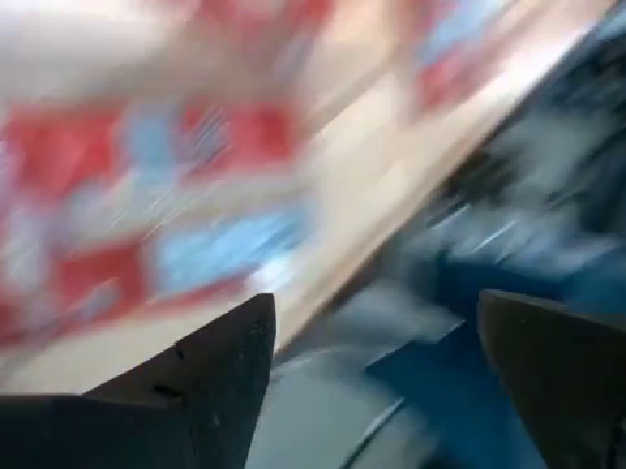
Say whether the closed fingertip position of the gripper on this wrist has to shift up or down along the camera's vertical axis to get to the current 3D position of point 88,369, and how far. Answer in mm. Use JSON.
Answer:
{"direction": "down", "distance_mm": 65}

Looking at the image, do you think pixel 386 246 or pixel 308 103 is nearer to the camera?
pixel 308 103

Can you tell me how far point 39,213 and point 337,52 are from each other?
0.24 metres

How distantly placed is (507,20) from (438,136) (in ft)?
0.55

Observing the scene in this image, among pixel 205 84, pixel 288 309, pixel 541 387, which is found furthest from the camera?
pixel 288 309

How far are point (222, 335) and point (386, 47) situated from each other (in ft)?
1.16

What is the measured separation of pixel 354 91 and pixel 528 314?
1.031 ft

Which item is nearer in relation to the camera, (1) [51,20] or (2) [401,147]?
(1) [51,20]

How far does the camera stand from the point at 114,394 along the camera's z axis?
0.06 metres

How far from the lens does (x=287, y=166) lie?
335mm

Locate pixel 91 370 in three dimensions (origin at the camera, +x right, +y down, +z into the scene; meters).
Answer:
(-0.140, 0.087, 0.274)

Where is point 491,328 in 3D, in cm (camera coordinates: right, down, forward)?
(4.1, 2.2, 9.4)

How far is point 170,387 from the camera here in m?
0.06

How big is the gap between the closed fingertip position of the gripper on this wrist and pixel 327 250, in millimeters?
283

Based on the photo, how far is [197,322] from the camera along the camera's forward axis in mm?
316

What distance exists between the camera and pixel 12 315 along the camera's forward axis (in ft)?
0.77

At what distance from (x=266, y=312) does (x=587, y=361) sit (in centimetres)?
6.8

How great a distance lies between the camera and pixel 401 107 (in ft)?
1.32

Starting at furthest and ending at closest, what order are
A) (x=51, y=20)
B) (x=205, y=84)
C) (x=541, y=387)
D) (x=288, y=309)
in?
(x=288, y=309) → (x=205, y=84) → (x=51, y=20) → (x=541, y=387)

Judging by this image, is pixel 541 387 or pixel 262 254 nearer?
pixel 541 387

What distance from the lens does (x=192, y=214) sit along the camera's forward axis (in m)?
0.29

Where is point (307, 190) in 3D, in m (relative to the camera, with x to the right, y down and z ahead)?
(-0.004, -0.037, 0.355)

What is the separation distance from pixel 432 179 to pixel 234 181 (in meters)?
0.25

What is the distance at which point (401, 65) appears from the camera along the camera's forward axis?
387 millimetres

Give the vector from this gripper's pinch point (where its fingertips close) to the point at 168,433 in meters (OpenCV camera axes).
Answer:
(-0.036, 0.008, -0.049)

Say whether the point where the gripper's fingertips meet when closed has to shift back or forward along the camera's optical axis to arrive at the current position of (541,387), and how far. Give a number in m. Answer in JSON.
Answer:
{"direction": "back", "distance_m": 0.034}

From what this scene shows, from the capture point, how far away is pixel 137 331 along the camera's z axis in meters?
0.29
